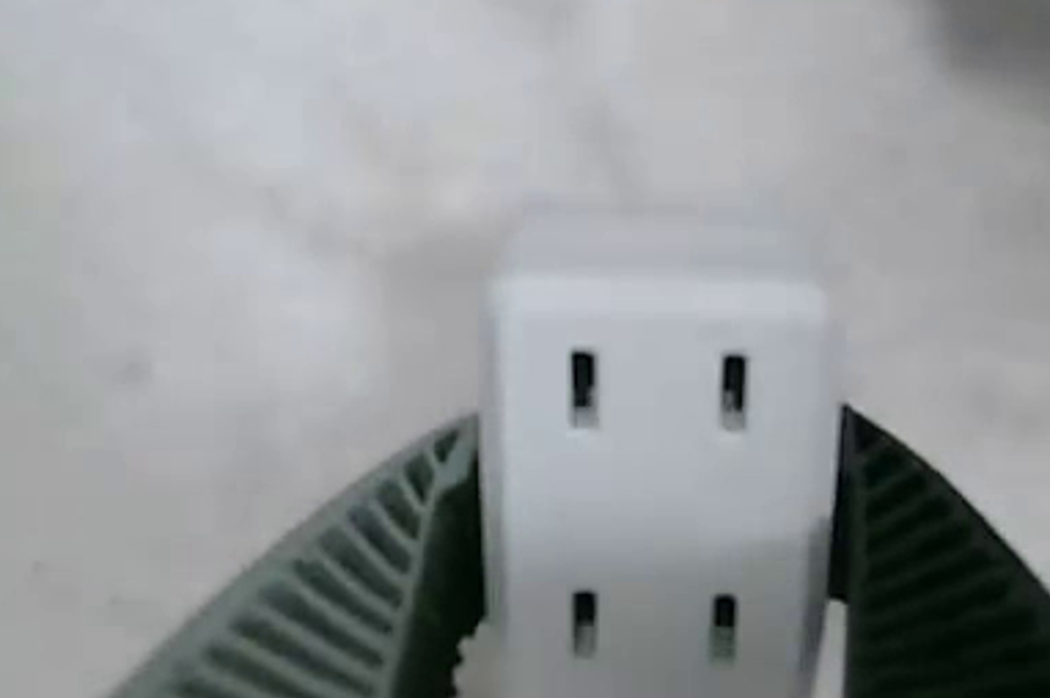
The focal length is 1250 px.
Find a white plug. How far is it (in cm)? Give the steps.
Location: (661, 408)
Edges: (486, 501), (832, 517)
Apparent span = sqrt((832 - 486)^2 + (517 - 501)^2) = 346 px
Physical span ≈ 2.7 cm
Depth = focal length * physical span / apparent span = 1250 * 2.7 / 346 = 9.8 cm
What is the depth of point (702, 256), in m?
0.097
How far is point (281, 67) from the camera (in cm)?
11.0
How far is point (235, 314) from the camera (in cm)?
11.8
